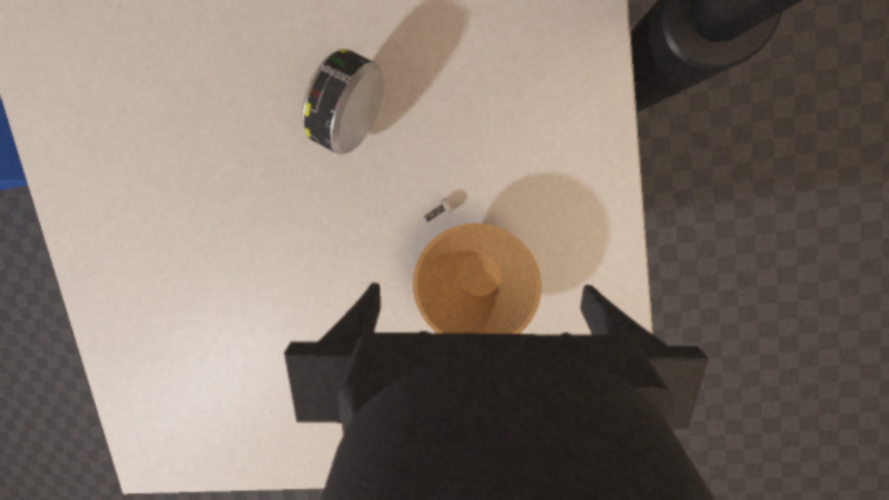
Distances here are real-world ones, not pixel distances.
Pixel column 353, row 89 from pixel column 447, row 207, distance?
about 13.4 cm
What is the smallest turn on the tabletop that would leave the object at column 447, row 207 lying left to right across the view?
about 32 deg
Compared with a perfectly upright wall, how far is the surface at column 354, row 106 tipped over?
about 0 deg
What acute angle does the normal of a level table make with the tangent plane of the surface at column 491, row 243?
about 33 deg
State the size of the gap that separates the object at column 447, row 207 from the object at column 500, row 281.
about 3.4 cm
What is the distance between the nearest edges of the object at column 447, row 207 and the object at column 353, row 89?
about 9.1 cm
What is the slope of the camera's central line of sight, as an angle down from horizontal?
about 77 deg
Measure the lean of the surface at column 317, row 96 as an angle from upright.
about 85 deg
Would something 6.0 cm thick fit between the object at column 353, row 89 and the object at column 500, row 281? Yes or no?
yes
